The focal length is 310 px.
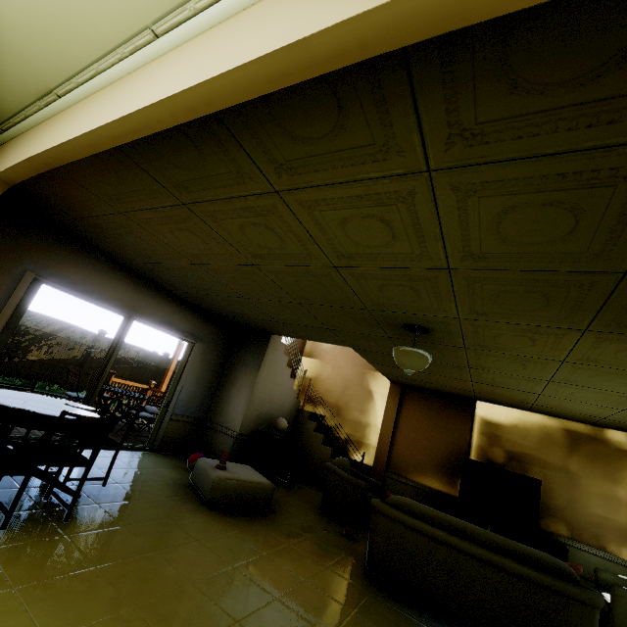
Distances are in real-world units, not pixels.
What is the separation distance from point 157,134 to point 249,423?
18.7 ft

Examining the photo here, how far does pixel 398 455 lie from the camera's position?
751 cm

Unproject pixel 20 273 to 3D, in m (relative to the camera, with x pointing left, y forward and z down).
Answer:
(3.74, 3.99, -0.51)

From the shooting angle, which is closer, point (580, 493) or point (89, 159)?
point (89, 159)

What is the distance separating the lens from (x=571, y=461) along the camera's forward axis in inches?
240

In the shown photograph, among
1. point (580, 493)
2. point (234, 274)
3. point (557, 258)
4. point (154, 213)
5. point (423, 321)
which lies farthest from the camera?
point (580, 493)

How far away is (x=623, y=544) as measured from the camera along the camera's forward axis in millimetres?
5387

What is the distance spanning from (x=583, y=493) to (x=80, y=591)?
7731mm

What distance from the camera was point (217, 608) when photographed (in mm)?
2266

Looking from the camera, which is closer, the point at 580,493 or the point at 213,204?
the point at 213,204

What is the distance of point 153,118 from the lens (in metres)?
1.26

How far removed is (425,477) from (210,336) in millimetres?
5733

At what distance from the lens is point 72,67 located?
1.67 metres

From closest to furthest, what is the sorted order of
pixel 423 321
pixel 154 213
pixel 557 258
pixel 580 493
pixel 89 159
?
1. pixel 557 258
2. pixel 89 159
3. pixel 154 213
4. pixel 423 321
5. pixel 580 493

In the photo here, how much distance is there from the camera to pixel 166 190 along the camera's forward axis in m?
2.54

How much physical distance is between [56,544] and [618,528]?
818cm

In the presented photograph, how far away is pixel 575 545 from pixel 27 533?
8.00 m

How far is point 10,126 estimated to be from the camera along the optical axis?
2.33 meters

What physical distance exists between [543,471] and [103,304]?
8.56 m

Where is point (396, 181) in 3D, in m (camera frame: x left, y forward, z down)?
(-0.46, 1.75, -0.74)

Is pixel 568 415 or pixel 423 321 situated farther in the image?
pixel 568 415

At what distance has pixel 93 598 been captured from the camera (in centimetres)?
202

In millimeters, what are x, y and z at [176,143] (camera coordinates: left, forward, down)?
(861, 1976, -1071)
